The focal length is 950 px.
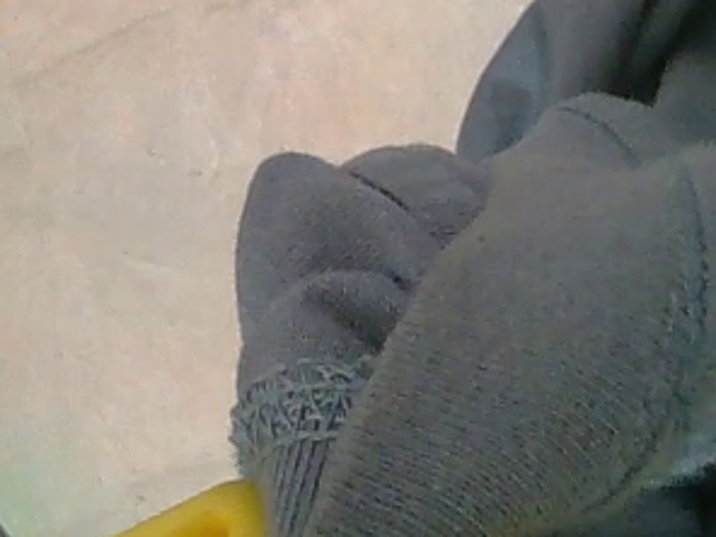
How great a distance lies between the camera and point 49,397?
1.622 feet

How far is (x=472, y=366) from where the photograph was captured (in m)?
0.079

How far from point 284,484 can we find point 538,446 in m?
0.021

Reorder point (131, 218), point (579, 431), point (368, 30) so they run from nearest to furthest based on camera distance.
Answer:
point (579, 431) → point (368, 30) → point (131, 218)

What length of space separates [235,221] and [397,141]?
91 millimetres

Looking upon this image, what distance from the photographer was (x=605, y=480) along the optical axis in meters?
0.082

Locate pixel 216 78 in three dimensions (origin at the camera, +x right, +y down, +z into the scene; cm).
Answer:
(-7.1, -9.6, 46.9)

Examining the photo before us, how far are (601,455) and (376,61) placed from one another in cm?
35.1

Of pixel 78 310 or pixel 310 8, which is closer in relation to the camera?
pixel 310 8

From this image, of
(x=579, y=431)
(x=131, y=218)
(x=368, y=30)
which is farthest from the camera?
(x=131, y=218)

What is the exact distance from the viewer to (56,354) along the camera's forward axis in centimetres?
49.8

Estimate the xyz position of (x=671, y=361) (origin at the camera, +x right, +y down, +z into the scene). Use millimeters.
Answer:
(26, 8, 83)

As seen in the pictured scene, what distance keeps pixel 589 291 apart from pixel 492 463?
1.8cm

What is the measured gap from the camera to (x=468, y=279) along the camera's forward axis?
0.277 ft

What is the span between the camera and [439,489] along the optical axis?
0.075m

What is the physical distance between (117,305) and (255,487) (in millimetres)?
407

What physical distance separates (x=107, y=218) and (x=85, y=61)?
0.104m

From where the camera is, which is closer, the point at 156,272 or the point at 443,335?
the point at 443,335

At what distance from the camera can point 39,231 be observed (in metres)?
0.526

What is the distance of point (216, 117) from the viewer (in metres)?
0.464

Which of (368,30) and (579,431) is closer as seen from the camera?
(579,431)

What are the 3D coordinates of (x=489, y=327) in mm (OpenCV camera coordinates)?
(11, 5, 81)

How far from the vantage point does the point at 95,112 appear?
0.519m
